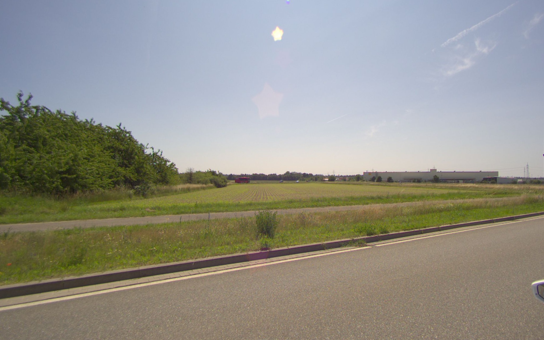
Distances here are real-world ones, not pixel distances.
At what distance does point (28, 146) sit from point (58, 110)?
35.3ft

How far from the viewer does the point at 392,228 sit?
8.46 metres

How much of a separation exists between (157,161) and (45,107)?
48.2 ft

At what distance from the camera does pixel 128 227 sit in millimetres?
9559

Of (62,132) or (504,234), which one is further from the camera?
(62,132)

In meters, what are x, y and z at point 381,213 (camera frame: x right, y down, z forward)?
(4.35, 1.66, 11.12)

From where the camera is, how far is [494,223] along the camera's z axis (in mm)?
10486

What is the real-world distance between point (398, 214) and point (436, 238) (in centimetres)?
364

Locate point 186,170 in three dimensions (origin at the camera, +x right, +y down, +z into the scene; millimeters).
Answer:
(-20267, 10, 66565)

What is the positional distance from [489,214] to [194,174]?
202 ft

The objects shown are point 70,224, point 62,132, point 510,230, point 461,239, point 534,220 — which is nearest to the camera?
point 461,239

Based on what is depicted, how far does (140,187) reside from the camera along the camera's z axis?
29.1 m

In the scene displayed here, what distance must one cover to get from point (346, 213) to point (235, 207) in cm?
636

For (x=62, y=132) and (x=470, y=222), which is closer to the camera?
(x=470, y=222)

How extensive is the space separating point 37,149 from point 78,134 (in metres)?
8.68

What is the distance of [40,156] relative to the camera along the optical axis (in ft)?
54.4

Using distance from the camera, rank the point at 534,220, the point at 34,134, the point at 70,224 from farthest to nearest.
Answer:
1. the point at 34,134
2. the point at 534,220
3. the point at 70,224

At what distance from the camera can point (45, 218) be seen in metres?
11.2

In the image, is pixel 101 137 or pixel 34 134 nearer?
pixel 34 134

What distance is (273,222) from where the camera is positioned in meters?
7.60

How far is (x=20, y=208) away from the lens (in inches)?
478

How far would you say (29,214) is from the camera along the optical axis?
39.1ft

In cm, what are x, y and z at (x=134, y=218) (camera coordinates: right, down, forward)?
(-585, 199, 1193)
